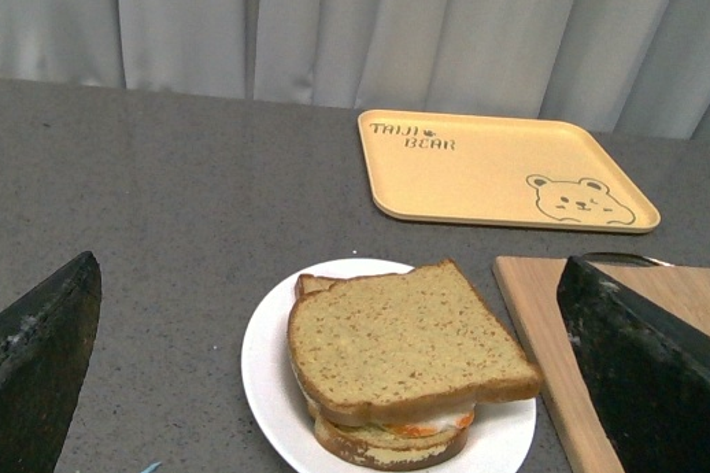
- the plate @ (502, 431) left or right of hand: Right
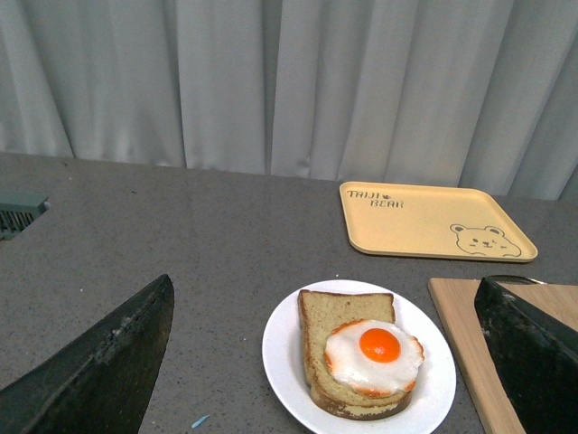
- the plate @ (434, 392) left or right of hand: Right
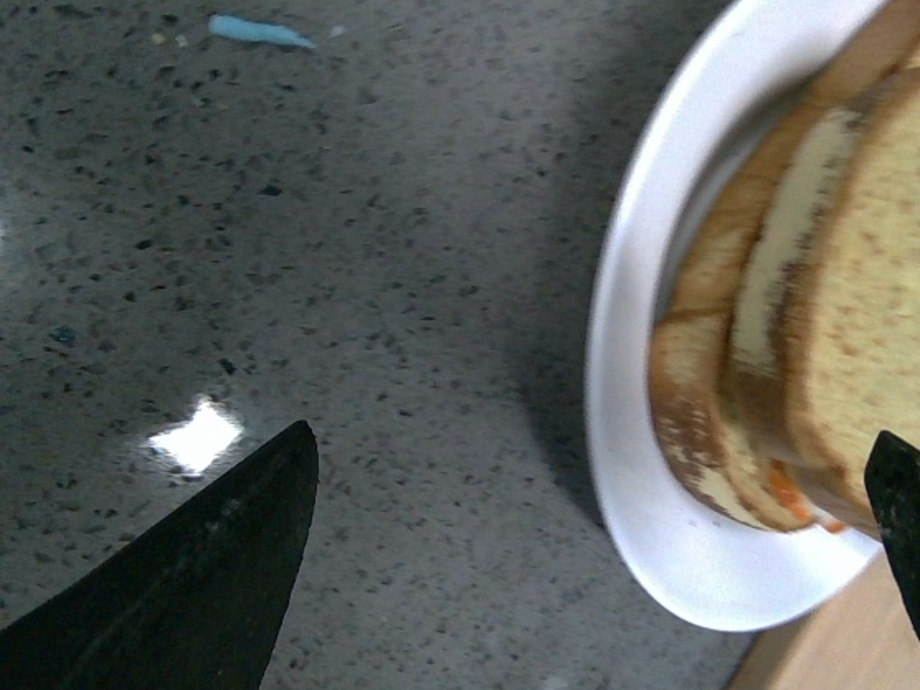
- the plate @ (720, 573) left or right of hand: Right
